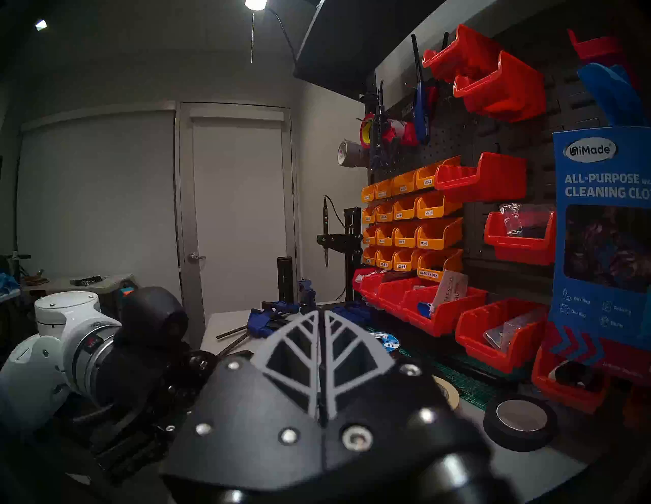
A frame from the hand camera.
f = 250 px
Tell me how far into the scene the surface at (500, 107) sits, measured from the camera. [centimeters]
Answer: The depth of the surface at (500, 107) is 35.7 cm.
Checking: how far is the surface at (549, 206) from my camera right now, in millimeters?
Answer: Seen from the camera, the surface at (549, 206) lies at a depth of 357 mm.
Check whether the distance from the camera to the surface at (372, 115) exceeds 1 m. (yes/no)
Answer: No.
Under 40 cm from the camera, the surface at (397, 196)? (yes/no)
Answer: No.
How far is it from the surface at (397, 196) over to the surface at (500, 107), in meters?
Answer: Going straight from the surface at (397, 196) to the surface at (500, 107) covers 0.434 m.
